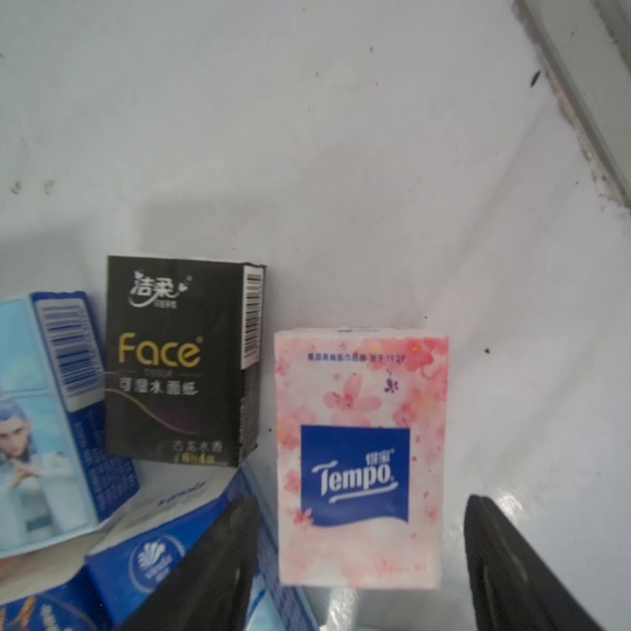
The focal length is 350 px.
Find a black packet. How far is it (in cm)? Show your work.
Pixel: (184, 307)
Edges: (178, 462), (186, 259)
Apparent size = sqrt((186 - 178)^2 + (462 - 259)^2) = 203 px
Physical size ≈ 5.9 cm
Distance = focal length * physical size / apparent size = 350 * 5.9 / 203 = 10.2 cm
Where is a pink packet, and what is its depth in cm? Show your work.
Pixel: (363, 382)
Edges: (359, 587), (362, 329)
Apparent size = sqrt((362 - 359)^2 + (587 - 329)^2) = 258 px
Physical size ≈ 7.1 cm
Distance = focal length * physical size / apparent size = 350 * 7.1 / 258 = 9.6 cm
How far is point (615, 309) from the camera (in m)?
0.13
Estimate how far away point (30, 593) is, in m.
0.11
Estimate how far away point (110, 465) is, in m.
0.12
